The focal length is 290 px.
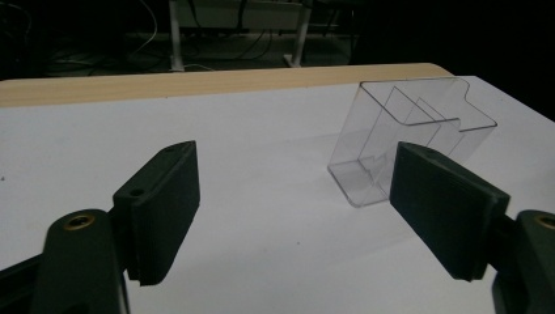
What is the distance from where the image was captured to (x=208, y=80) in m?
0.44

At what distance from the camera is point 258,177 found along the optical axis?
0.28m

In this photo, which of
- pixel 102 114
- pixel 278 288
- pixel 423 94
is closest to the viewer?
pixel 278 288

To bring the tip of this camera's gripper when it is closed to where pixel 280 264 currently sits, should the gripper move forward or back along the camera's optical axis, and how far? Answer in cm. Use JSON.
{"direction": "forward", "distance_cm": 11.1}

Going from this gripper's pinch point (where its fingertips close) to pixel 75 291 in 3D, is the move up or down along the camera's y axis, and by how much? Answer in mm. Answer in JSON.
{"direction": "down", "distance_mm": 21}

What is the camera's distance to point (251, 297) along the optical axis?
20.1cm

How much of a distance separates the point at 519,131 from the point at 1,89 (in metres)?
0.72

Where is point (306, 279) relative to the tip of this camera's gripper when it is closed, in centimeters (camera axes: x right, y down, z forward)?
(1.2, 9.2, 10.5)

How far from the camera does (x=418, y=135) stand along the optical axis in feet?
0.72

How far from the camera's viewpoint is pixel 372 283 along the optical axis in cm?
22.3

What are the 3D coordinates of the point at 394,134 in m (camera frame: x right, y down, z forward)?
(0.089, -0.018, 0.217)

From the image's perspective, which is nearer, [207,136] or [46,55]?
[207,136]

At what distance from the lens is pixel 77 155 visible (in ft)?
0.88

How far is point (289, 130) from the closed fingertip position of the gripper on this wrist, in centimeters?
23.9

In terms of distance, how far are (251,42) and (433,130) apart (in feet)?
6.32

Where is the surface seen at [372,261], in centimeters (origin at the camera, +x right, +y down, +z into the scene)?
(7.9, 8.7, 23.7)

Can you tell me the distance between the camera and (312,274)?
0.22 m

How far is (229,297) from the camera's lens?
0.20 meters

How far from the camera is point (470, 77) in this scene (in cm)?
57.2

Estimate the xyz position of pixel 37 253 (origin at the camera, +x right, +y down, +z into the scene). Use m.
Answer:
(-0.170, 0.068, 0.199)

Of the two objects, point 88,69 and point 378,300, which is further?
point 88,69

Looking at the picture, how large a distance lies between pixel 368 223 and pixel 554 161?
1.090 feet

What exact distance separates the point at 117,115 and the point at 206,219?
0.564ft

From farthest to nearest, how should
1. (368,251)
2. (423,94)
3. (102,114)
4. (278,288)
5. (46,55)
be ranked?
(46,55)
(102,114)
(423,94)
(368,251)
(278,288)

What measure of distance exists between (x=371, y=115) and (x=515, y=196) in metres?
0.23

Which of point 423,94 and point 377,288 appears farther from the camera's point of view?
point 423,94

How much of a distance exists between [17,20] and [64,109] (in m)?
1.47
